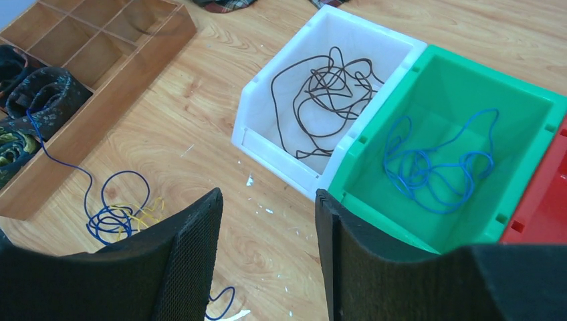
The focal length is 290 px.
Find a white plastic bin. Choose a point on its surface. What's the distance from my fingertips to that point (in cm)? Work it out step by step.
Where the fingertips would meet: at (269, 196), depth ≈ 14.9 cm
White plastic bin: at (365, 40), depth ≈ 30.7 cm
Forward = object depth - fingertip depth = 30.7 - 14.9 = 15.8 cm
Right of the fingertips ≈ 9.7 cm
Down from the fingertips ≈ -14.7 cm
Straight-line distance = √(forward² + right² + down²) = √(15.8² + 9.7² + (-14.7)²) = 23.7 cm
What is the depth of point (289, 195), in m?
0.31
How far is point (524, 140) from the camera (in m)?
0.24
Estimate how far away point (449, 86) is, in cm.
28.3
